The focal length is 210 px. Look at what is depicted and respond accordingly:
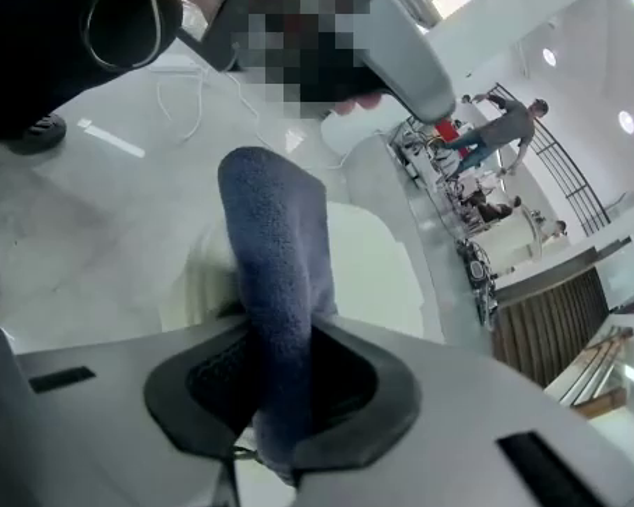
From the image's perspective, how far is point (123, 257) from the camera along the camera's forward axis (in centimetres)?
35.4

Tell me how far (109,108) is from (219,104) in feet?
1.452

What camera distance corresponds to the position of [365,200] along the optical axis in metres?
1.116

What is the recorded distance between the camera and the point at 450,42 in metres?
0.676

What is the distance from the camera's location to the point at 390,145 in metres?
1.173

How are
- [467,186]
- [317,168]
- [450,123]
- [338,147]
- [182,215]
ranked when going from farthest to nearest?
[467,186], [450,123], [338,147], [317,168], [182,215]

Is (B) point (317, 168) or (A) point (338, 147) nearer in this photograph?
(B) point (317, 168)

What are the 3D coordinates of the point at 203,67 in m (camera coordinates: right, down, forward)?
(-0.516, -0.836, 0.641)

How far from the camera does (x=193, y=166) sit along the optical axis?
0.533 m

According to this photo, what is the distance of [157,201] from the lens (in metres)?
0.435

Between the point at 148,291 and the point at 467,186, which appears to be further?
the point at 467,186

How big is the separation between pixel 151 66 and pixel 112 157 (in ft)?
1.525

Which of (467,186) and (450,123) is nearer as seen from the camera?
(450,123)

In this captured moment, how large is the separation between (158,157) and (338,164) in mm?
1055

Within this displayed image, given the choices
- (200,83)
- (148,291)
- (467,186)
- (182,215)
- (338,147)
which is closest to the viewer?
(148,291)

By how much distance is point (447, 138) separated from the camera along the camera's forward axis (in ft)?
11.161

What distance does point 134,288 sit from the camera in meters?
0.359

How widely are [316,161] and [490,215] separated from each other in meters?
4.401

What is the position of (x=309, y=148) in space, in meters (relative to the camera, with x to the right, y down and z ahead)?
(-0.036, -0.587, 1.084)

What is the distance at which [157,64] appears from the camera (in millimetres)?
456

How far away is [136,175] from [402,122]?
4.603 ft

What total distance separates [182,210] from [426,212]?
1285 mm

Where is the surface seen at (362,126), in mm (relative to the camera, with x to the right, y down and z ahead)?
(302, -780, 1152)
